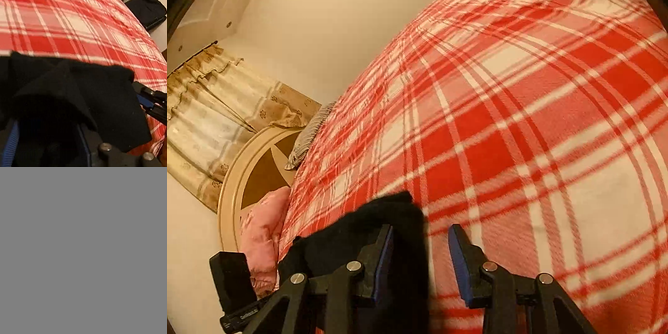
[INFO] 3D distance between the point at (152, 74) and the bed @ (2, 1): 0.45 m
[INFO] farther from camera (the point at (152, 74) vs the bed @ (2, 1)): the point at (152, 74)
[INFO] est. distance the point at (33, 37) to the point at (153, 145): 0.36 m
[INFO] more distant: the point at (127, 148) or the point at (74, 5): the point at (74, 5)
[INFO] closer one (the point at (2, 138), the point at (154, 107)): the point at (2, 138)
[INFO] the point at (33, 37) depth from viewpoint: 0.20 m
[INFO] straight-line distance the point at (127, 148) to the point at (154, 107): 0.13 m
